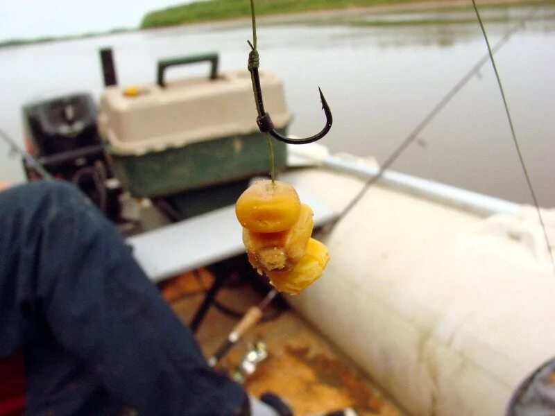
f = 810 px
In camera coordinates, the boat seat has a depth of 1.6 meters.
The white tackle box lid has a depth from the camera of 1.6 meters.
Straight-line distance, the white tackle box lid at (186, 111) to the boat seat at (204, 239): 0.3 meters.
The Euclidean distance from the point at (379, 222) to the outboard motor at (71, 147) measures 0.9 meters.
